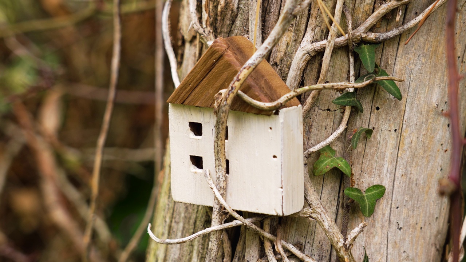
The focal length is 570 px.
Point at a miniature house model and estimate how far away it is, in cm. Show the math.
Position in the image: (244, 138)
Endpoints: (206, 51), (269, 214)
Apparent size = √((269 − 206)² + (214 − 51)²) = 175 px
True size ≈ 8.2 cm
Depth = focal length × true size / apparent size = 570 × 8.2 / 175 = 26.7 cm
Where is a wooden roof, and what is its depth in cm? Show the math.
Position in the image: (224, 75)
Endpoints: (185, 77), (282, 80)
Apparent size = √((282 − 185)² + (80 − 77)²) = 97 px
True size ≈ 4.6 cm
Depth = focal length × true size / apparent size = 570 × 4.6 / 97 = 27.0 cm
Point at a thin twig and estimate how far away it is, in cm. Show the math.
Position in the image: (308, 89)
Endpoints: (218, 92), (402, 79)
Apparent size = √((402 − 218)² + (92 − 79)²) = 184 px
True size ≈ 8.2 cm
Depth = focal length × true size / apparent size = 570 × 8.2 / 184 = 25.4 cm
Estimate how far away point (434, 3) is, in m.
0.268
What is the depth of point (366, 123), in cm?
28.2
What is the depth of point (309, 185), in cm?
28.1
